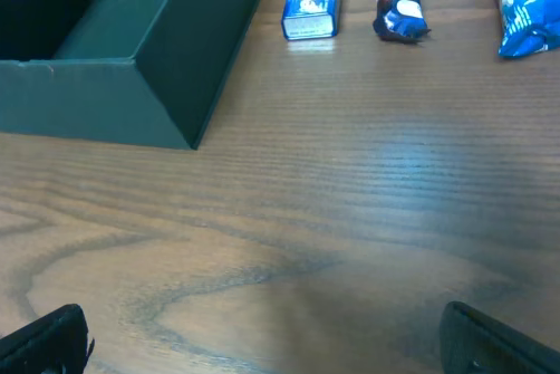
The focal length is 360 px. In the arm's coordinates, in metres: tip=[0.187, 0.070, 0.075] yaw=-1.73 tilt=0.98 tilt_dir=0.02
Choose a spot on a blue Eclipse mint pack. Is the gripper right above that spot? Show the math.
Blue Eclipse mint pack: at (398, 26)
Going straight down, the gripper lands at: (305, 367)
Gap right in the image ≈ 0.076 m
Gap up in the image ≈ 0.201 m
Image right, in the arm's axes = (cos(yaw), sin(yaw)) = (cos(-1.73), sin(-1.73)) = (-0.159, -0.987)
Image up, in the arm's axes = (-sin(yaw), cos(yaw)) = (0.987, -0.159)
Move = gap right × image right + gap up × image up = 0.076 × (-0.159, -0.987) + 0.201 × (0.987, -0.159) = (0.186, -0.107) m
Goal = tip + move = (0.187, 0.070) + (0.186, -0.107) = (0.373, -0.037) m
Distance to move = √(0.186² + (-0.107)²) = 0.215 m
Lined up (within 0.02 m)? 0.215 ≥ 0.02, so no
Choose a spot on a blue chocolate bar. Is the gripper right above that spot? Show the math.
Blue chocolate bar: at (309, 21)
Going straight down, the gripper lands at: (305, 367)
Gap right in the image ≈ 0.019 m
Gap up in the image ≈ 0.228 m
Image right, in the arm's axes = (cos(yaw), sin(yaw)) = (cos(-1.73), sin(-1.73)) = (-0.159, -0.987)
Image up, in the arm's axes = (-sin(yaw), cos(yaw)) = (0.987, -0.159)
Move = gap right × image right + gap up × image up = 0.019 × (-0.159, -0.987) + 0.228 × (0.987, -0.159) = (0.222, -0.055) m
Goal = tip + move = (0.187, 0.070) + (0.222, -0.055) = (0.409, 0.015) m
Distance to move = √(0.222² + (-0.055)²) = 0.229 m
Lined up (within 0.02 m)? 0.229 ≥ 0.02, so no
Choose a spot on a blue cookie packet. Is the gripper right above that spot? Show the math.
Blue cookie packet: at (547, 24)
Going straight down, the gripper lands at: (305, 367)
Gap right in the image ≈ 0.146 m
Gap up in the image ≈ 0.166 m
Image right, in the arm's axes = (cos(yaw), sin(yaw)) = (cos(-1.73), sin(-1.73)) = (-0.159, -0.987)
Image up, in the arm's axes = (-sin(yaw), cos(yaw)) = (0.987, -0.159)
Move = gap right × image right + gap up × image up = 0.146 × (-0.159, -0.987) + 0.166 × (0.987, -0.159) = (0.141, -0.170) m
Goal = tip + move = (0.187, 0.070) + (0.141, -0.170) = (0.328, -0.100) m
Distance to move = √(0.141² + (-0.170)²) = 0.221 m
Lined up (within 0.02 m)? 0.221 ≥ 0.02, so no
